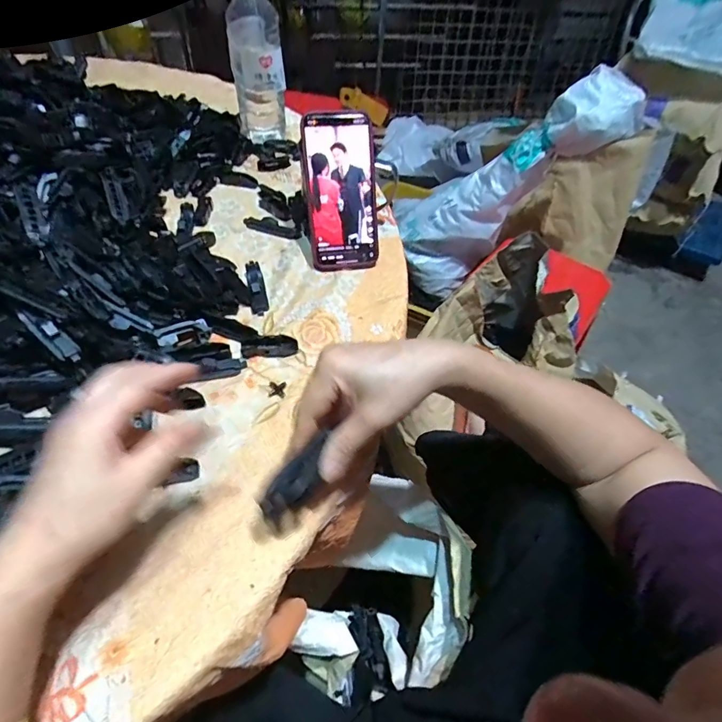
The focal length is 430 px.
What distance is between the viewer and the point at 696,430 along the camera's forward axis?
4.514 ft

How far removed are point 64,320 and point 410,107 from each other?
1900mm

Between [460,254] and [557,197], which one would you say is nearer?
[557,197]

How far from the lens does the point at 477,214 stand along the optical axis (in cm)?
93.8

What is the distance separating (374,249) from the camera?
1.611 feet

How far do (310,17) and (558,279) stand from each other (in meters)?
2.075

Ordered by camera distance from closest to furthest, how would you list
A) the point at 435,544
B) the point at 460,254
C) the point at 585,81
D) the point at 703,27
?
the point at 435,544 < the point at 585,81 < the point at 703,27 < the point at 460,254

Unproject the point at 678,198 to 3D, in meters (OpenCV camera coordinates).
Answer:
(1.070, -0.548, 1.438)

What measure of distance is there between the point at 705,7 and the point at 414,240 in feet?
2.174

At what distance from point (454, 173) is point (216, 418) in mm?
1422

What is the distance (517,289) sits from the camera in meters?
0.859

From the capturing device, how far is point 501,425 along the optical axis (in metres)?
0.345

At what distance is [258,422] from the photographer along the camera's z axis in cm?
36.9

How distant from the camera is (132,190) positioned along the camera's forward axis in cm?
49.6

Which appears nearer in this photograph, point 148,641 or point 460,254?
point 148,641

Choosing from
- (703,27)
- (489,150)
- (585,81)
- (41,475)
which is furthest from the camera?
(489,150)

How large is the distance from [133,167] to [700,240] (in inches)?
65.98

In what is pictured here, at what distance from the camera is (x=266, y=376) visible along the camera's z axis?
39.5 cm

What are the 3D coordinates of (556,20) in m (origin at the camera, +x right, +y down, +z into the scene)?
(0.618, -1.075, 1.347)

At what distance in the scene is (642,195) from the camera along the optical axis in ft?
3.556

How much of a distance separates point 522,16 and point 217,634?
186.4cm

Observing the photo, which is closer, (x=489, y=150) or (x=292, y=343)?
(x=292, y=343)

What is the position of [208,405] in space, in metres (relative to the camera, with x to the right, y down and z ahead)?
(-0.134, 0.039, 0.373)
